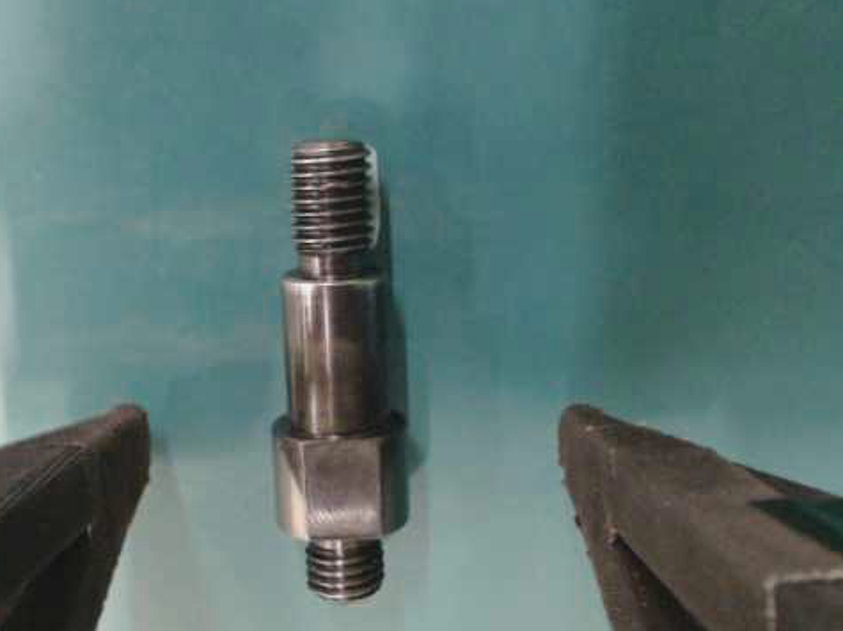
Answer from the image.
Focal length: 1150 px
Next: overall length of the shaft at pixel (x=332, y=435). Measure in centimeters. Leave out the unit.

6.4

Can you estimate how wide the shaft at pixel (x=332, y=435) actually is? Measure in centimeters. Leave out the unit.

1.5

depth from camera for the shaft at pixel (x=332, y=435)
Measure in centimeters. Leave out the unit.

15.7

